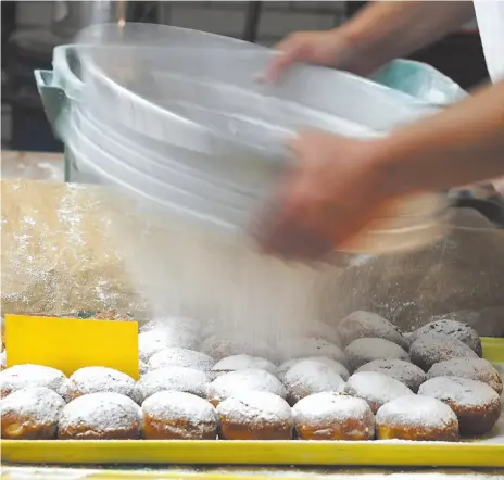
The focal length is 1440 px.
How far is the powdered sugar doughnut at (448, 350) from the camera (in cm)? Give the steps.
Edges: (411, 360), (467, 345)
Actual size ≈ 7.2 cm
Size in pixels = √((467 - 411)² + (360 - 345)²) = 58 px
Depth = focal length × actual size / size in pixels = 1440 × 7.2 / 58 = 178.8 cm
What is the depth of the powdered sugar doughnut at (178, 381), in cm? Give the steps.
Edges: (139, 381), (209, 381)
Actual size ≈ 8.0 cm
Size in pixels = 209 - 139 = 70 px
Depth = focal length × actual size / size in pixels = 1440 × 8.0 / 70 = 164.6 cm
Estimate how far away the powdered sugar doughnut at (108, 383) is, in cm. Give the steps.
Edges: (64, 386), (140, 388)
Actual size ≈ 8.5 cm
Size in pixels = √((140 - 64)² + (388 - 386)²) = 76 px
Depth = focal length × actual size / size in pixels = 1440 × 8.5 / 76 = 161.1 cm
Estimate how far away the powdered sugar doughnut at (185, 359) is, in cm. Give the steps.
Edges: (148, 358), (215, 361)
Actual size ≈ 7.9 cm
Size in pixels = √((215 - 148)² + (361 - 358)²) = 67 px
Depth = focal length × actual size / size in pixels = 1440 × 7.9 / 67 = 169.8 cm
